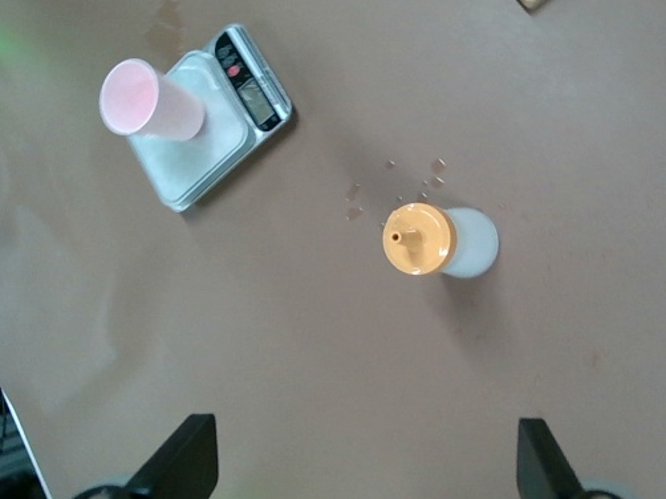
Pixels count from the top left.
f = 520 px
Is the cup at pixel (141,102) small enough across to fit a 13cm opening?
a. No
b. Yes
b. Yes
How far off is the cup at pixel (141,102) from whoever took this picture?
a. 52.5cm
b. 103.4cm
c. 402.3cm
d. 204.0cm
a. 52.5cm
